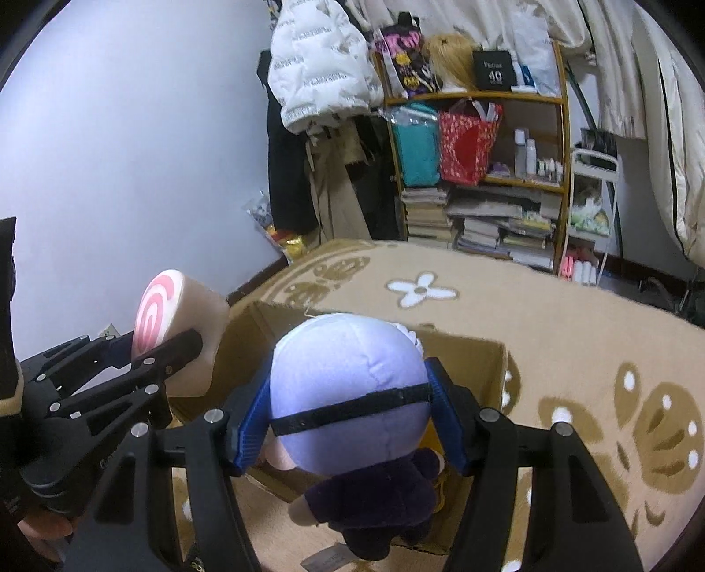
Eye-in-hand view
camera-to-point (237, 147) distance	102.8 centimetres.
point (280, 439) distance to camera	8.5 centimetres.
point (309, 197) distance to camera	107.5 centimetres.
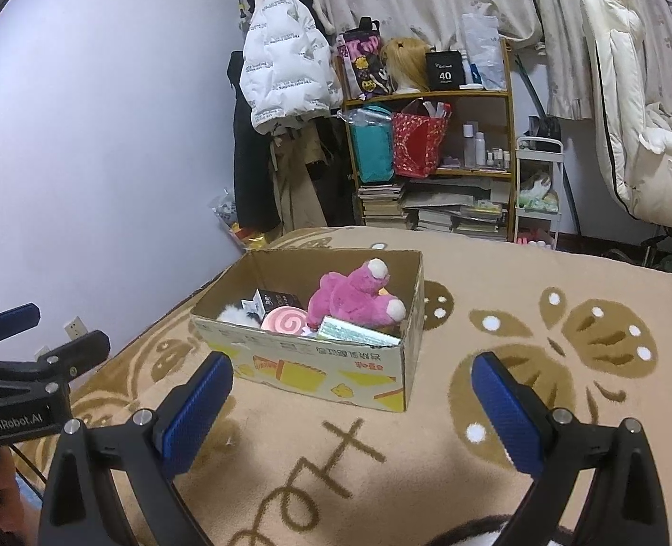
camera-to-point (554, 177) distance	100.8 centimetres.
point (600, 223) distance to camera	98.1 centimetres.
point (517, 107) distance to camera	97.3 centimetres.
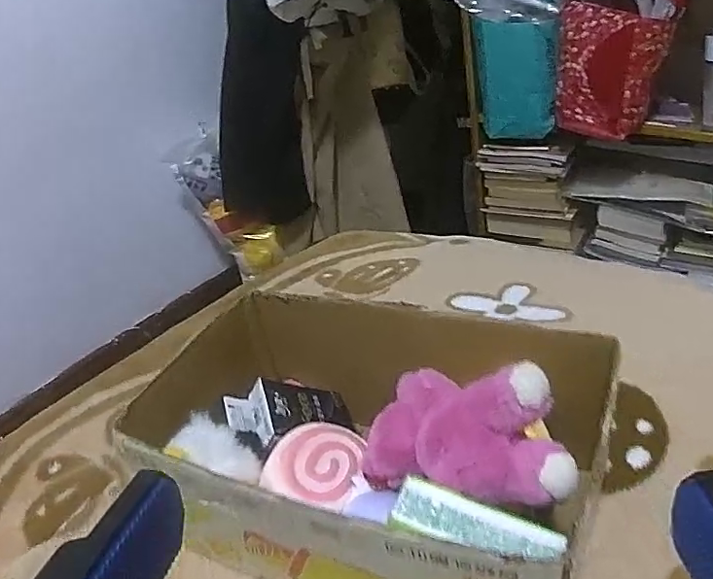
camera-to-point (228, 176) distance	127.1 centimetres.
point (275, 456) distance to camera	31.9 centimetres.
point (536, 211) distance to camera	122.4 centimetres.
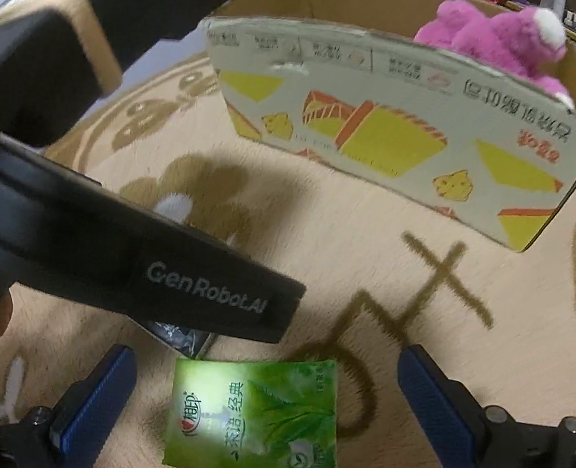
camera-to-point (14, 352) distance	16.4 centimetres.
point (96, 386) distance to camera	7.3 centimetres.
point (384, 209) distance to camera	20.5 centimetres.
